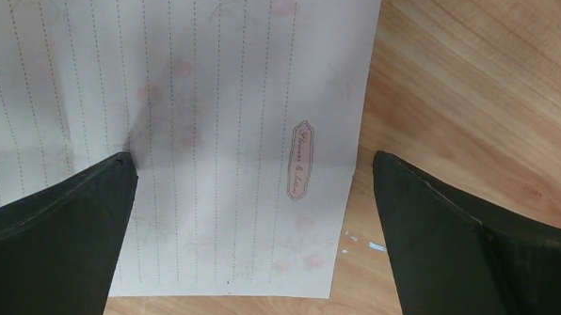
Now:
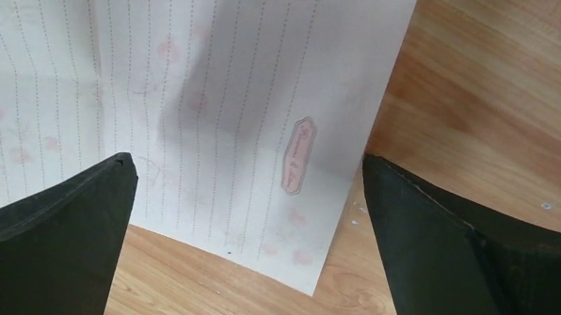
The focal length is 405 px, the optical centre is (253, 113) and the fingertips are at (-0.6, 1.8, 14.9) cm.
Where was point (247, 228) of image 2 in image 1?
[255, 252]
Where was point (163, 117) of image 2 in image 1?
[153, 162]
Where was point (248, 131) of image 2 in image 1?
[248, 150]
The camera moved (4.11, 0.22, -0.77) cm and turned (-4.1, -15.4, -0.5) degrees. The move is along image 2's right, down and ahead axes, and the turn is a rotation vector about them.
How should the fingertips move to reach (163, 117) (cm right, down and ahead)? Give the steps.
Match in image 1: (153, 162)
Lens distortion: small
With the camera's turn undone = (153, 162) rotated by (4.1, 15.4, 0.5) degrees = (264, 131)
Parallax in x = 264 - 163 = 101 px
Pixels from centre = 264 - 253 = 11 px
Depth = (focal length · move right - pixels from centre · move ahead) / parallax = (405 · 4.11 - 11 · (-0.77)) / 101 = (1664.55 - (-8.47)) / 101 = 1673.02 / 101 = 16.6 cm
Right of the camera = (x - centre x) · depth / focal length = (163 - 253) · 16.6 / 405 = -3.7 cm
Down from the camera = (y - centre y) · depth / focal length = (117 - 113) · 16.6 / 405 = 0.2 cm
From the fingertips = (right, down, depth) - fingertips = (-3.7, 0.2, 16.6) - (-0.6, 1.8, 14.9) = (-3.1, -1.6, 1.7) cm
Between the fingers? no
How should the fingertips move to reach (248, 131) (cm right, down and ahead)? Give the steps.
Match in image 1: (248, 150)
Lens distortion: small
With the camera's turn undone = (248, 150) rotated by (4.1, 15.4, 0.5) degrees = (359, 122)
Parallax in x = 359 - 248 = 111 px
Pixels from centre = 359 - 253 = 106 px
Depth = (focal length · move right - pixels from centre · move ahead) / parallax = (405 · 4.11 - 106 · (-0.77)) / 111 = (1664.55 - (-81.62)) / 111 = 1746.17 / 111 = 15.7 cm
Right of the camera = (x - centre x) · depth / focal length = (248 - 253) · 15.7 / 405 = -0.2 cm
Down from the camera = (y - centre y) · depth / focal length = (131 - 113) · 15.7 / 405 = 0.7 cm
From the fingertips = (right, down, depth) - fingertips = (-0.2, 0.7, 15.7) - (-0.6, 1.8, 14.9) = (0.4, -1.1, 0.8) cm
Between the fingers? maybe
